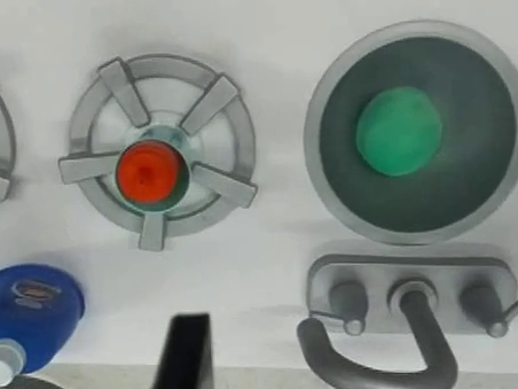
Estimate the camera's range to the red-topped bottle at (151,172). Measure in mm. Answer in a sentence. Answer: That's 564 mm.
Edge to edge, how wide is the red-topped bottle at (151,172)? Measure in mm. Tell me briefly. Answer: 48 mm, roughly.
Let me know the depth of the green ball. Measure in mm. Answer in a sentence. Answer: That's 613 mm.
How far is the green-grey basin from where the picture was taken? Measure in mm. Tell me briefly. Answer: Around 623 mm.
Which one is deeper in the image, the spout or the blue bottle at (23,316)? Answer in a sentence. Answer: It's the blue bottle.
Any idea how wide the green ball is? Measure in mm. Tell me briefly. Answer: roughly 62 mm
